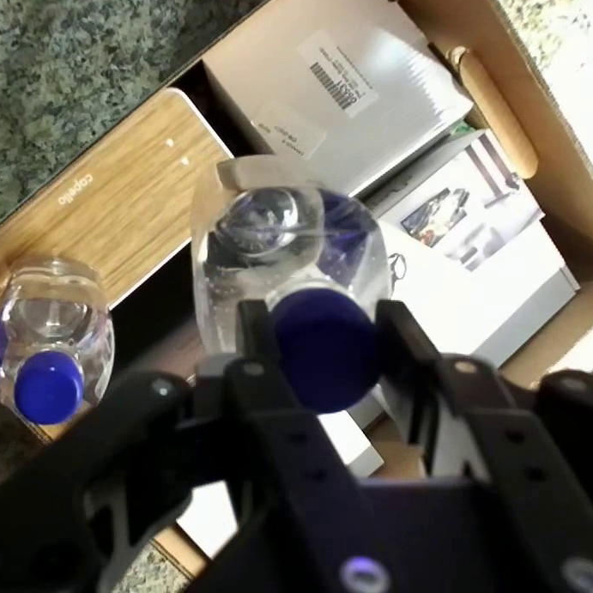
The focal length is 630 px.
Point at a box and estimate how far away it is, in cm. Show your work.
Pixel: (341, 96)
Edges: (253, 144), (415, 26)
Size in the image = √((415 − 253)² + (144 − 26)²) = 200 px
Real size ≈ 14.0 cm
Distance = focal length × real size / size in the image = 630 × 14.0 / 200 = 44.1 cm
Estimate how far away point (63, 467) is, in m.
0.10
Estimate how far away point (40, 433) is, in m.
0.37
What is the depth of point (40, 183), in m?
0.59
